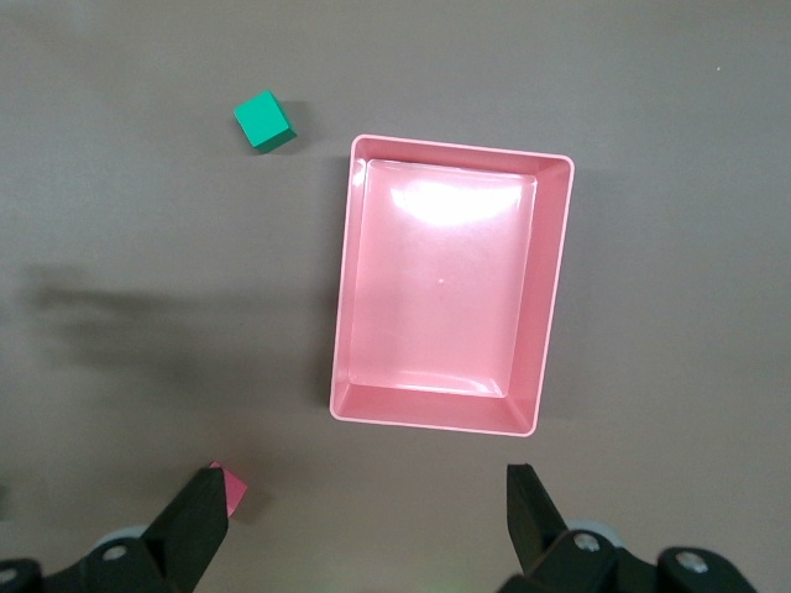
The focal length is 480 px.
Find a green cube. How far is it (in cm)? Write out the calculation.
Position in the image: (266, 122)
Edges: (245, 134), (285, 111)
Size in the image = sqrt((285 - 245)**2 + (134 - 111)**2) = 46 px
Actual size ~ 5.4 cm
Distance from the camera = focal length * actual size / size in the image = 480 * 5.4 / 46 = 56.3 cm
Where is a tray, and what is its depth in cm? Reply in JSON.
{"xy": [347, 292], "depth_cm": 57.6}
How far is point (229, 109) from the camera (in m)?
0.60
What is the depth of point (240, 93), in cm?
60.0
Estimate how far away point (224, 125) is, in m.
0.61
